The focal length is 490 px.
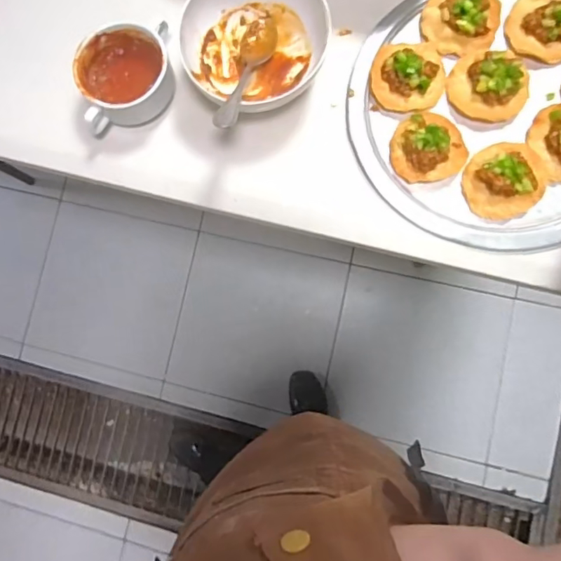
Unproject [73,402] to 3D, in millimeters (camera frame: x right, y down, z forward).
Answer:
(-599, 344, 1378)

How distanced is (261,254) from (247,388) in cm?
36.3

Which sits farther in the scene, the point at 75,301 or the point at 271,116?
the point at 75,301

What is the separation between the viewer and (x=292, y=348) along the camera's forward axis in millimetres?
1347

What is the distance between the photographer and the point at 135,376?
132.3 centimetres

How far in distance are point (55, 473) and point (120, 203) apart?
78.0 cm

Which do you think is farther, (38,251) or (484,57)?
(38,251)

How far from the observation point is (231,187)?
0.56m

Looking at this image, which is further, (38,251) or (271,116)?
(38,251)

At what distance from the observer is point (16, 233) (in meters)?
1.36

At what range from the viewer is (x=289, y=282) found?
1344 mm

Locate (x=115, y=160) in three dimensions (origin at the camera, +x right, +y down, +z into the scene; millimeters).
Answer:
(-201, -146, 566)

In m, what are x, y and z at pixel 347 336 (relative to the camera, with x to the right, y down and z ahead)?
(0.165, 0.142, 1.326)

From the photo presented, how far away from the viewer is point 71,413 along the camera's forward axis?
1375 millimetres

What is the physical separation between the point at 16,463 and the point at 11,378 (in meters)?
0.24

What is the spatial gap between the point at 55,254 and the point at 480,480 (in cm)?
127.5

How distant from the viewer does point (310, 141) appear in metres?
0.56

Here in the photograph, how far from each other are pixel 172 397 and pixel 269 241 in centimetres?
49.2

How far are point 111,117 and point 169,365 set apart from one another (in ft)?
2.92

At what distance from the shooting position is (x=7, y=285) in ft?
4.50

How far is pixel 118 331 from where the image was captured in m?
1.34
